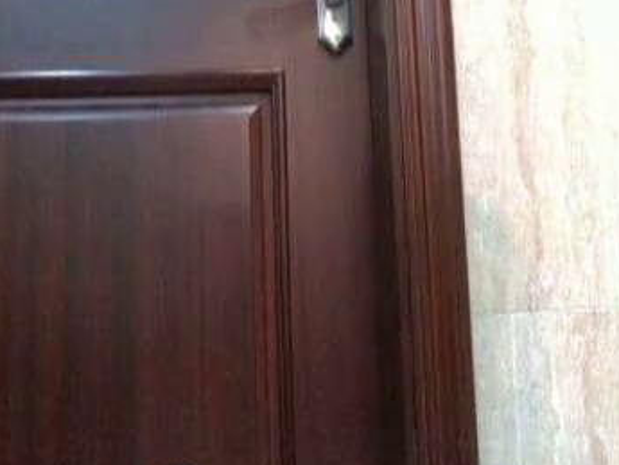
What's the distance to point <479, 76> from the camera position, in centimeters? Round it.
Close to 70 centimeters.
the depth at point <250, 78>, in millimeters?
Approximately 776 millimeters.
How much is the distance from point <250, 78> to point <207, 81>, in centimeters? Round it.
That's roughly 6 centimeters.
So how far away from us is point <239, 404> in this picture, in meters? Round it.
0.71 meters or so.
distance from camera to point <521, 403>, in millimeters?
Roughly 637 millimeters.
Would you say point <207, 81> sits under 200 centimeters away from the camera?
yes
